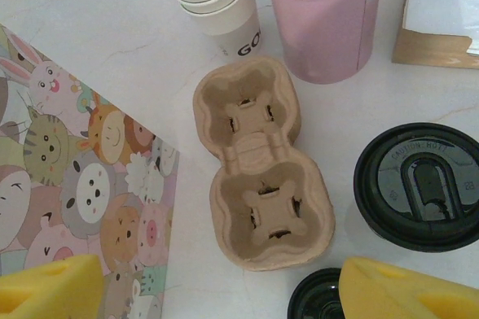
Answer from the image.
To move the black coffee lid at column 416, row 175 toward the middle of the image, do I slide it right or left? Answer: left
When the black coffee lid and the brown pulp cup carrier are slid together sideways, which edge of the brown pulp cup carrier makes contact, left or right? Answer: right
